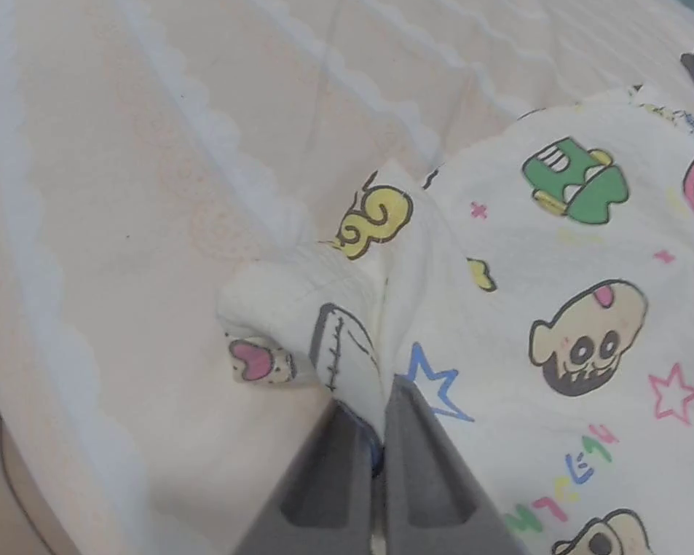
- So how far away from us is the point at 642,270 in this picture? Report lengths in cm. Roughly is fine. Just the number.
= 13
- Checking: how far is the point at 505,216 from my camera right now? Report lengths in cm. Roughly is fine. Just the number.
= 13
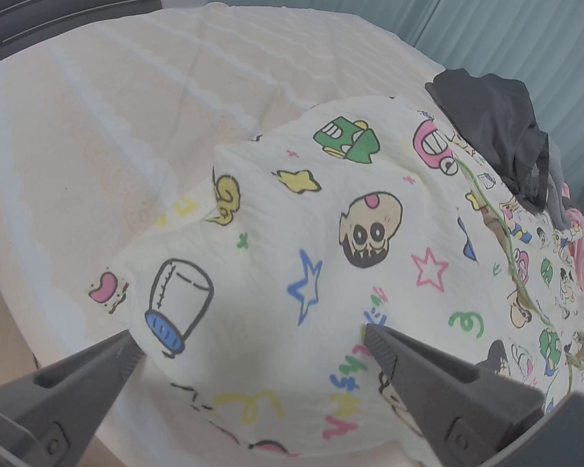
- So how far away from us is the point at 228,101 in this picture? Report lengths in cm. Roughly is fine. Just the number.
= 16
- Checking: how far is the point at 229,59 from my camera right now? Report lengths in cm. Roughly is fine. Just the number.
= 21
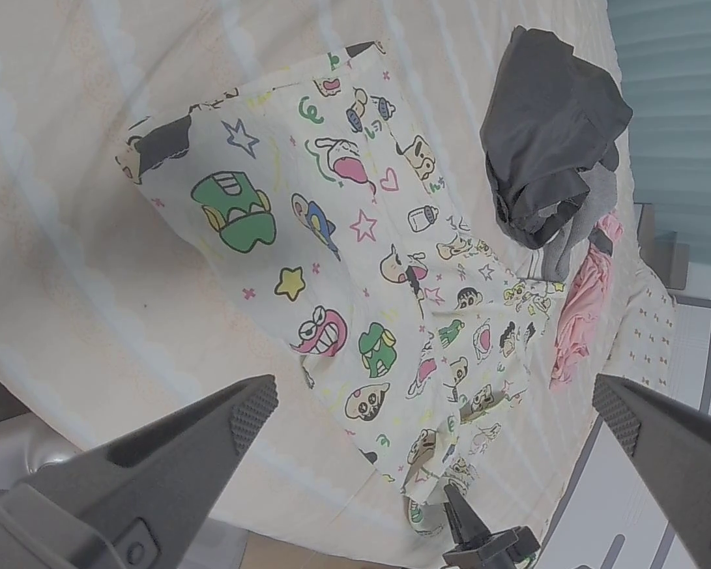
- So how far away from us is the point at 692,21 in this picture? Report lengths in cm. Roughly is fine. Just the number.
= 58
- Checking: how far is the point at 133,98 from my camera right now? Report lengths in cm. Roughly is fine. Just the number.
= 17
